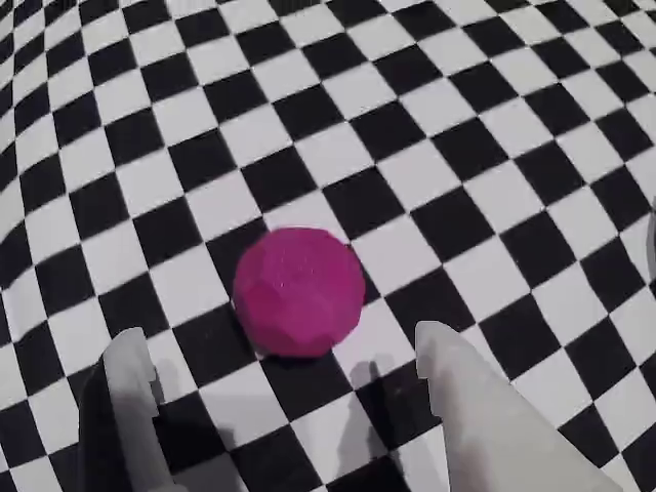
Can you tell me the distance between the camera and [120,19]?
7.95 inches

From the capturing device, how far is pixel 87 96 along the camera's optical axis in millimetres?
186

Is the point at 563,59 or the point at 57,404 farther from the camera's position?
the point at 563,59

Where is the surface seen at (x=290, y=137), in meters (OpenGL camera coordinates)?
(-0.026, 0.035, -0.184)

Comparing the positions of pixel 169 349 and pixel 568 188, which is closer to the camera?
pixel 169 349

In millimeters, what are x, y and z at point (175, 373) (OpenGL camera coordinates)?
(-56, -38, -151)

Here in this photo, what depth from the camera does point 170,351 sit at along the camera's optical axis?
154mm

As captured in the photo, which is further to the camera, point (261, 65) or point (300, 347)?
point (261, 65)

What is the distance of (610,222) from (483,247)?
4.7cm

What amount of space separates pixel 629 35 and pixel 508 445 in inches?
8.26

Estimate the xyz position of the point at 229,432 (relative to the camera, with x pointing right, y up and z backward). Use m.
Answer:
(-0.039, -0.053, -0.145)

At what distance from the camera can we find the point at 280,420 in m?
0.147

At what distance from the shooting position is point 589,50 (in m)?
0.205

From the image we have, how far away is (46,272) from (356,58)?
0.135 metres

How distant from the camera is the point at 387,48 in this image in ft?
0.659

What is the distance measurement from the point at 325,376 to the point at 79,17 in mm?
190

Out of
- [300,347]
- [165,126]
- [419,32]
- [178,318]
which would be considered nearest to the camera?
[300,347]

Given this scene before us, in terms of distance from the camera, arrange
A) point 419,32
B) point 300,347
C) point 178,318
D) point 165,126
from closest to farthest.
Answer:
point 300,347 → point 178,318 → point 165,126 → point 419,32

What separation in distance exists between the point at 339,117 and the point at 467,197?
0.169ft

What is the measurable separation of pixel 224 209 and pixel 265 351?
0.048 metres

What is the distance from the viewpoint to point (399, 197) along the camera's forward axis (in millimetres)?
175

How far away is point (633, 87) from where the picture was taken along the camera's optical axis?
0.651 feet

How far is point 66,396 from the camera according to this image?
14.5cm
